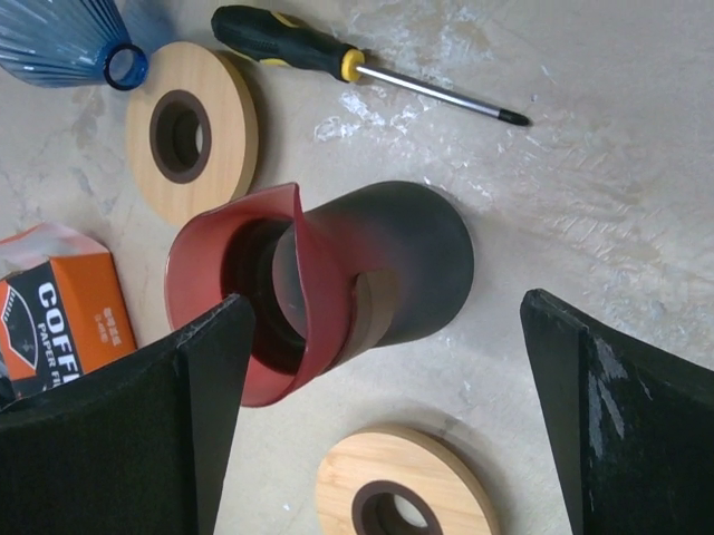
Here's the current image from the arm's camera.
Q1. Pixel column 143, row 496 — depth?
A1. 8.6 centimeters

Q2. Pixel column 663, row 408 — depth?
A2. 7.1 centimeters

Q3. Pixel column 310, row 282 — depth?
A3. 15.6 centimeters

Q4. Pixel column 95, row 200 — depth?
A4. 44.4 centimeters

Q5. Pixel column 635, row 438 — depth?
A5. 7.8 centimeters

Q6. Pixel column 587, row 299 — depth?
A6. 22.9 centimeters

